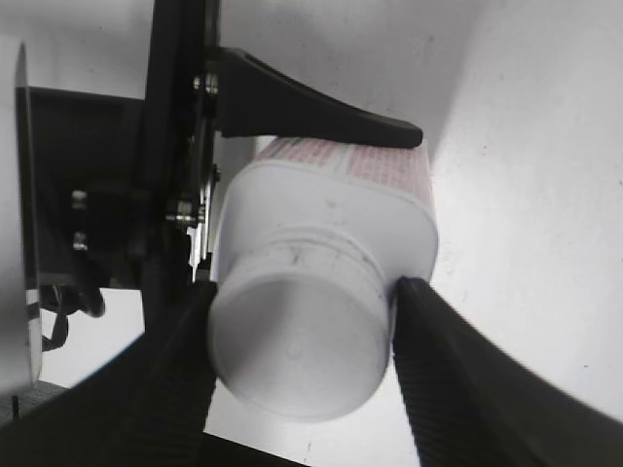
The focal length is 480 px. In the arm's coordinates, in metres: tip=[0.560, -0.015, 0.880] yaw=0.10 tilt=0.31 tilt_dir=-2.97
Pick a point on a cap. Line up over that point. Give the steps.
Cap: at (297, 341)
Going straight down, the gripper lands at: (309, 316)
Gap right in the picture ≈ 0.004 m
Gap up in the picture ≈ 0.013 m (as if seen from straight overhead; perspective puts the point's pixel below the landing spot)
Picture right, in the arm's axes = (cos(yaw), sin(yaw)) = (cos(0.10), sin(0.10)) = (0.995, 0.100)
Picture up, in the arm's axes = (-sin(yaw), cos(yaw)) = (-0.100, 0.995)
Move = gap right × picture right + gap up × picture up = 0.004 × (0.995, 0.100) + 0.013 × (-0.100, 0.995) = (0.003, 0.013) m
Target = tip + move = (0.560, -0.015) + (0.003, 0.013) = (0.563, -0.002) m
Length of the move = √(0.003² + 0.013²) = 0.013 m
Already lined up (within 0.02 m)? 0.013 < 0.02, so yes
